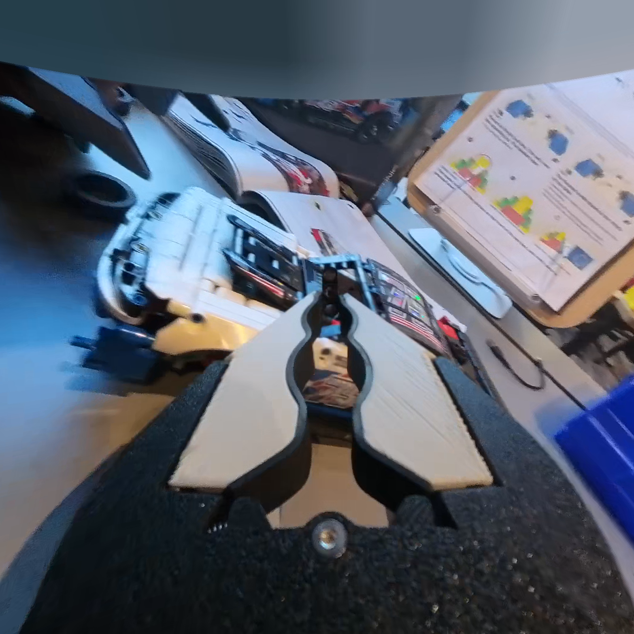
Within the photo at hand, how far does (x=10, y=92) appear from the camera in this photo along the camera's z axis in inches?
8.94

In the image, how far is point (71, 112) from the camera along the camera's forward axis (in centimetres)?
18.5

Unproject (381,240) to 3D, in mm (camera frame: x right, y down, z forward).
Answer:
(94, -107, 465)

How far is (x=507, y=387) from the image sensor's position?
1.289ft

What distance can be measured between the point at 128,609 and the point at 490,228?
54.9cm

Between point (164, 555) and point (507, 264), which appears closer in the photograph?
point (164, 555)

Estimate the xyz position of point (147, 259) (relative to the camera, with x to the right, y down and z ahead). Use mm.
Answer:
(-76, -25, 153)

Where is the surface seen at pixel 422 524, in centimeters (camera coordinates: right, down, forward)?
(1.9, 3.6, 5.5)

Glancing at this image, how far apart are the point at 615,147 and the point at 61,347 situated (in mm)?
676

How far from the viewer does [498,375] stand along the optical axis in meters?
0.402

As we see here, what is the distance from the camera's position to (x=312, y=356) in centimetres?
10.9

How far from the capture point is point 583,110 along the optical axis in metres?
0.468

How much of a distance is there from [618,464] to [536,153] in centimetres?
42.2

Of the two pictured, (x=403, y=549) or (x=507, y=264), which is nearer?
(x=403, y=549)

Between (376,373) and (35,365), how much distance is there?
6.51 inches

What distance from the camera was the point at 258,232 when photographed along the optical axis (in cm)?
19.6

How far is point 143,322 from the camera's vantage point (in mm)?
143

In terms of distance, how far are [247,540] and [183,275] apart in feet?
0.405

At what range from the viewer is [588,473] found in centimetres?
33.5

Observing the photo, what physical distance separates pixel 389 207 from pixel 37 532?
64.3 centimetres
